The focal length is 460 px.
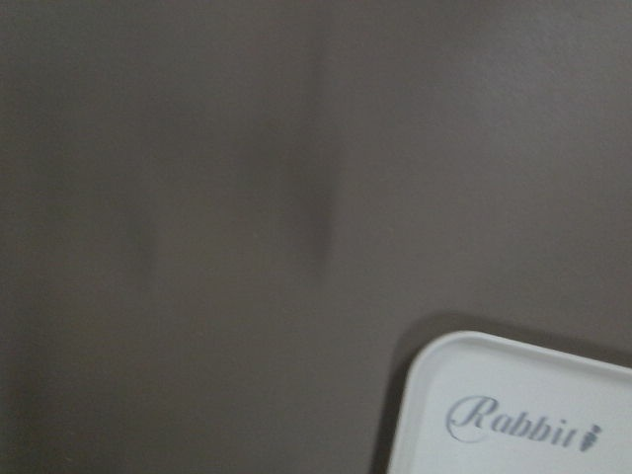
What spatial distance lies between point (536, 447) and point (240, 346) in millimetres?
179

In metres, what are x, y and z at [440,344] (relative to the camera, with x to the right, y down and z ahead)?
(0.070, 0.059, 0.260)

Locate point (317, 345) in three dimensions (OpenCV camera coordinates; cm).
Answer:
(0.1, 6.0, 26.1)

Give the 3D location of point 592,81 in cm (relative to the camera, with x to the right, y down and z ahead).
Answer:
(15.6, -9.0, 25.9)

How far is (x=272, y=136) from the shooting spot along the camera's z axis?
0.259 meters

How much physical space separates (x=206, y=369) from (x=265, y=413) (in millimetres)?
41

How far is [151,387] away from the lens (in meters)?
0.262

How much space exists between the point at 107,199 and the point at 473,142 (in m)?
0.209

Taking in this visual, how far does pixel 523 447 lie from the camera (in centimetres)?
26.2

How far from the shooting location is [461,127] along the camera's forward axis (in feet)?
0.850

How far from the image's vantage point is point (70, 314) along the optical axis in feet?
0.855

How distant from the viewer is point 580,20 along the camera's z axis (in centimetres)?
25.8

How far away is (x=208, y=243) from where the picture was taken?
26.0 centimetres

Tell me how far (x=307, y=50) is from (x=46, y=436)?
0.265 meters

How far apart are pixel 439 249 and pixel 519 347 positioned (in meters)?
0.072

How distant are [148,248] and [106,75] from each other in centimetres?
10.0

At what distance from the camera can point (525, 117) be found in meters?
0.259

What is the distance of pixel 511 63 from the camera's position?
0.259 m
